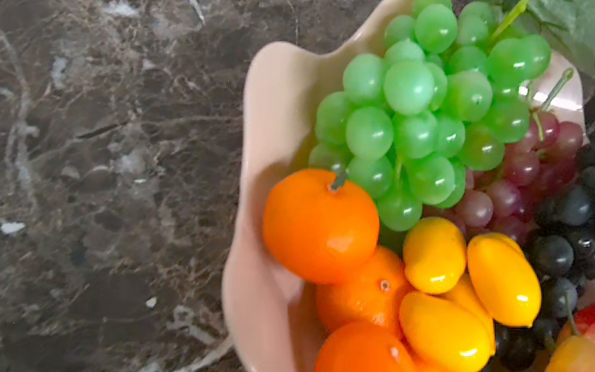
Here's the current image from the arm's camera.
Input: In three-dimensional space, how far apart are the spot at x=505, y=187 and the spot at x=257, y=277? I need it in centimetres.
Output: I get 14.1 cm.
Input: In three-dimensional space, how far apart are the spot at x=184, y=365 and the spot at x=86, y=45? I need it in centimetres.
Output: I get 14.7 cm.
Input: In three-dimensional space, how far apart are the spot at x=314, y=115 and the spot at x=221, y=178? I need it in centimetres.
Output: I get 5.8 cm.
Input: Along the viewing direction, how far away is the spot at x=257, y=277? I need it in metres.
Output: It's roughly 0.178 m from the lens.
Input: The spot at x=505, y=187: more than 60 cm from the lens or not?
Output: No.
